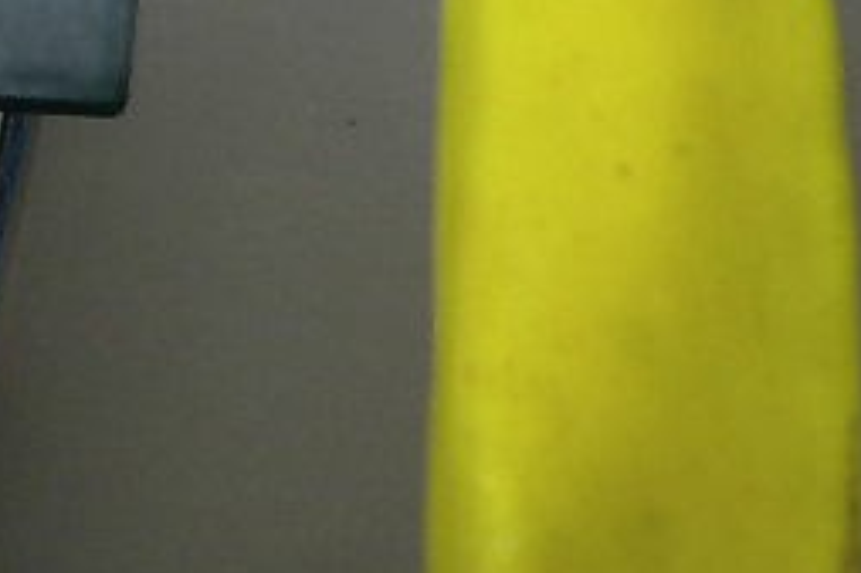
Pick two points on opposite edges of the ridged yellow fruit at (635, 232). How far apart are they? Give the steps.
Actual span ≈ 3.3 cm
Endpoints: (438, 232), (855, 232)
Span in the image = 855 - 438 = 417 px
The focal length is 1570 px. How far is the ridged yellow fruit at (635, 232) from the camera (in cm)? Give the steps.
Distance from the camera = focal length × actual span / span in the image = 1570 × 3.3 / 417 = 12.4 cm
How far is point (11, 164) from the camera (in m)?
0.58
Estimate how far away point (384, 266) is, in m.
0.47
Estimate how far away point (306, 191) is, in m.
0.50
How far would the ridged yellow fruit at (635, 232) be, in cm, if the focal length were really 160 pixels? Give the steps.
Distance from the camera = focal length × actual span / span in the image = 160 × 3.3 / 417 = 1.3 cm
